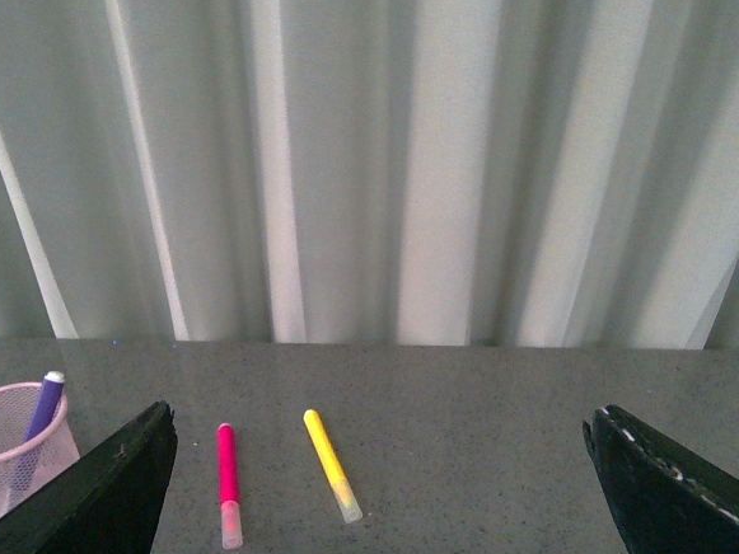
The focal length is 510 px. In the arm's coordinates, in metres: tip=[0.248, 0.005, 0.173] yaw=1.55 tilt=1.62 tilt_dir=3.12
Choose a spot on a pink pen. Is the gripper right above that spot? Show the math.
Pink pen: pixel (225, 440)
Spot straight below the gripper: below the picture
Gap right in the picture ~ -0.120 m
Gap up in the picture ~ 0.297 m
Picture right, in the arm's axes = (cos(yaw), sin(yaw)) = (cos(1.55), sin(1.55)) = (0.021, 1.000)
Picture up, in the arm's axes = (-sin(yaw), cos(yaw)) = (-1.000, 0.021)
Move = gap right * picture right + gap up * picture up = -0.120 * (0.021, 1.000) + 0.297 * (-1.000, 0.021) = (-0.300, -0.114) m
New position = tip + move = (0.248, 0.005) + (-0.300, -0.114) = (-0.052, -0.109) m
Distance to move = sqrt((-0.300)**2 + (-0.114)**2) = 0.321 m
Lined up (within 0.02 m)? 0.321 >= 0.02, so no
